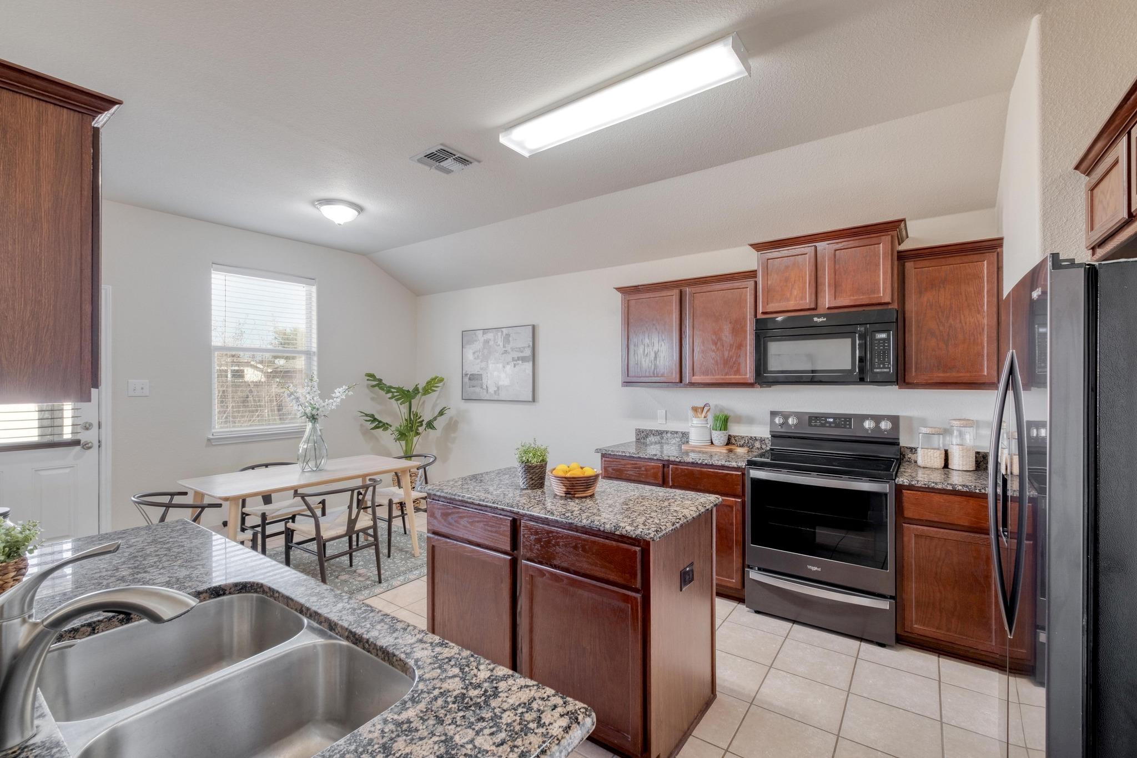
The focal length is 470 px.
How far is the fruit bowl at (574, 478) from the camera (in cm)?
217.8
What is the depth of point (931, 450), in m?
2.770
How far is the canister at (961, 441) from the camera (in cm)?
275.6
